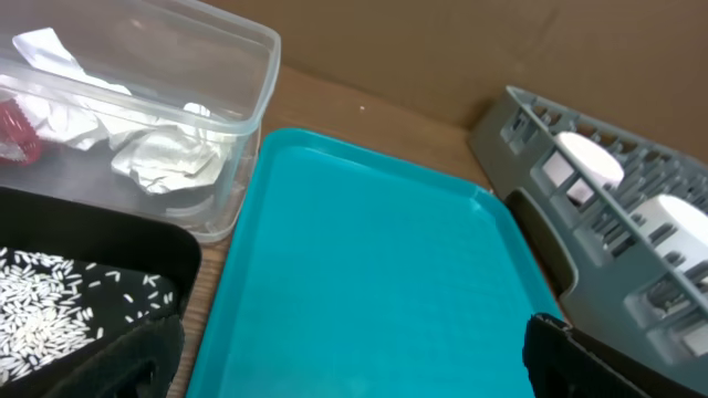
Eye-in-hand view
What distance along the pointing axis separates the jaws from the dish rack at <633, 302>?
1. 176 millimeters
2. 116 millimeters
1
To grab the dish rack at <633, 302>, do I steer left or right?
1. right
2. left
1
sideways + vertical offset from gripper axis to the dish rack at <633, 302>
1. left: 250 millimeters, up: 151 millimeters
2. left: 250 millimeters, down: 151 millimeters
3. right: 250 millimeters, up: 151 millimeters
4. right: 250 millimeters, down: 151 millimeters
4
